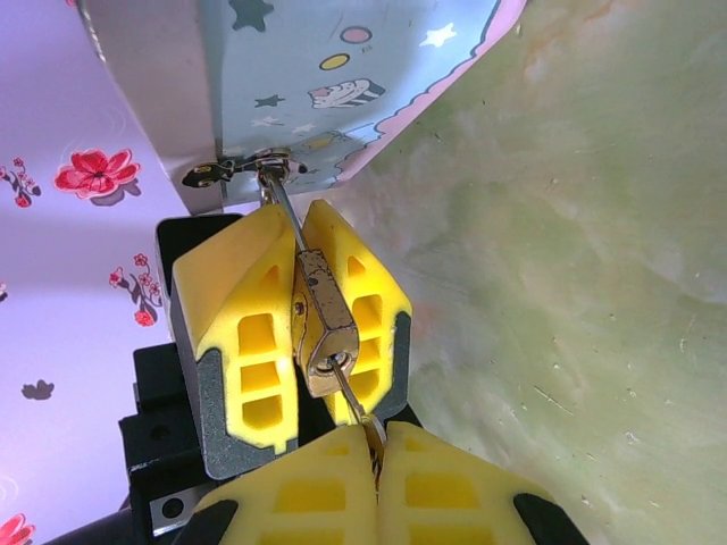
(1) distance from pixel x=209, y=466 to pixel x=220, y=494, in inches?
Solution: 2.2 in
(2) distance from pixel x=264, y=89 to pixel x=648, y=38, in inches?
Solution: 2.8 in
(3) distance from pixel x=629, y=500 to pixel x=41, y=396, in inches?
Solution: 31.8 in
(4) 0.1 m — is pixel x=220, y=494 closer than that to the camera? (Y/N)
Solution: Y
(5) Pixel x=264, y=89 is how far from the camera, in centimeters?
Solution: 9.1 cm
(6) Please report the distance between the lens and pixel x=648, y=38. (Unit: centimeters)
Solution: 7.5 cm
